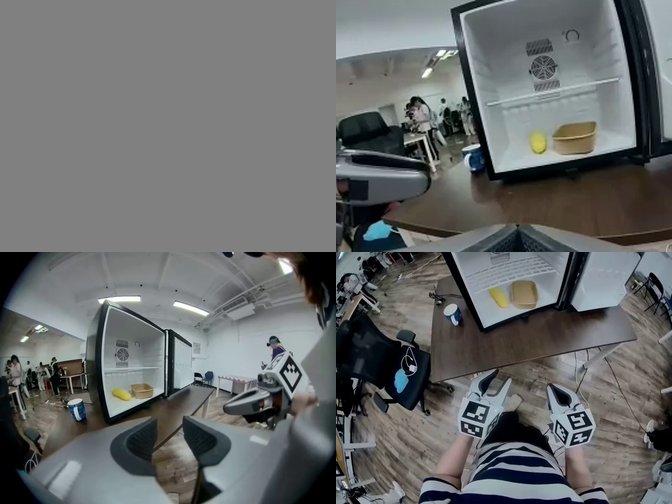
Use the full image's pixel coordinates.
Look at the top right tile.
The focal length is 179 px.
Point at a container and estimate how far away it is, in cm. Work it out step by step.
Pixel: (576, 137)
Opposite edges: (553, 138), (594, 138)
Apparent size = 594 - 553 = 41 px
Actual size ≈ 10.6 cm
Depth = focal length × actual size / apparent size = 179 × 10.6 / 41 = 46.3 cm
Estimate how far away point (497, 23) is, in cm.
47.9
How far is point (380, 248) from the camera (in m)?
0.725
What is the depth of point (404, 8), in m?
2.371
